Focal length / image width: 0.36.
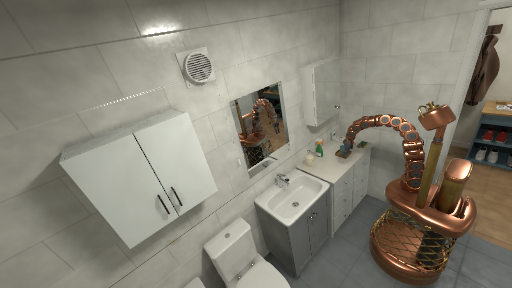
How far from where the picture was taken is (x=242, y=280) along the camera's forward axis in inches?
62.25

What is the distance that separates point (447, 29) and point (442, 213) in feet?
4.353

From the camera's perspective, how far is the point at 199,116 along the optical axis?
4.180ft

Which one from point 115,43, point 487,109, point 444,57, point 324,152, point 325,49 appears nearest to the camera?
point 115,43

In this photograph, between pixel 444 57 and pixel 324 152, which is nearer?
pixel 444 57

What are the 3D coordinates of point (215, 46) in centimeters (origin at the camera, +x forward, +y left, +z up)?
(122.4, 25.5, 61.3)

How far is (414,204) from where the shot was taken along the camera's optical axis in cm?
140.1

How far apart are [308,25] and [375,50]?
2.293ft

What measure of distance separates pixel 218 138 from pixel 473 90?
3.464m

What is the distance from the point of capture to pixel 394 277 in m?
1.741

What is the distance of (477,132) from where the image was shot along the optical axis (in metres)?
2.698

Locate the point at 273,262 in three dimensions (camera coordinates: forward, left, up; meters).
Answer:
(2.111, -0.190, -1.285)

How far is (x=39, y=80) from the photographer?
79.7 cm

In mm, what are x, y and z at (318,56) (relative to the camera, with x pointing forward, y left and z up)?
(1891, -607, 850)

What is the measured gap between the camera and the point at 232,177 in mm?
1586

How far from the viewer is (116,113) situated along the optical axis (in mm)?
988

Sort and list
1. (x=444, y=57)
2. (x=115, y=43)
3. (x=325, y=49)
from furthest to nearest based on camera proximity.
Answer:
(x=325, y=49)
(x=444, y=57)
(x=115, y=43)

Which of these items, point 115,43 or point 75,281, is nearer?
point 115,43

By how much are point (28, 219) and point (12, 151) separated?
32.3cm

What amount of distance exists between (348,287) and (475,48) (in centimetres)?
215.1

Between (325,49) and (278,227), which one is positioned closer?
(278,227)

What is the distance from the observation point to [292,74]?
1.726 meters

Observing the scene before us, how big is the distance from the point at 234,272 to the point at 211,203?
0.646m
